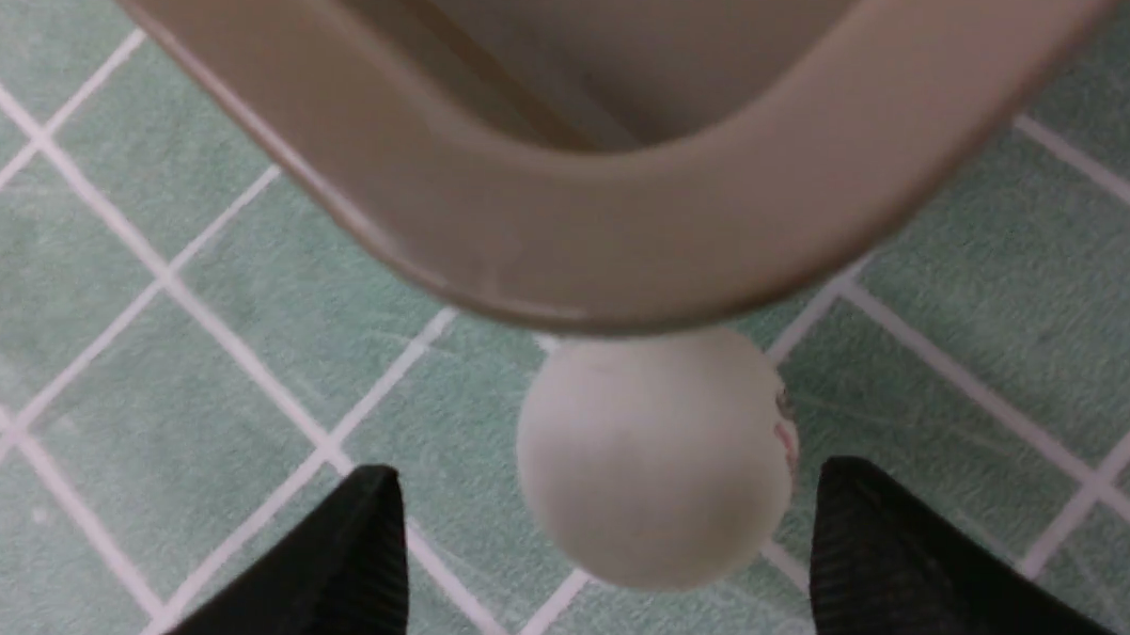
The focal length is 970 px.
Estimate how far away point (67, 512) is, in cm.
18.0
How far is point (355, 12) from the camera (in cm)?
9.2
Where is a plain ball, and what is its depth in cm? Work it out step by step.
Pixel: (655, 440)
Edges: (520, 476), (797, 449)
Size in pixels = sqrt((797 - 520)**2 + (476 - 449)**2) = 278 px
Physical size ~ 3.9 cm
Depth = focal length * physical size / size in pixels = 970 * 3.9 / 278 = 13.6 cm
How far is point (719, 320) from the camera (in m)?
0.077
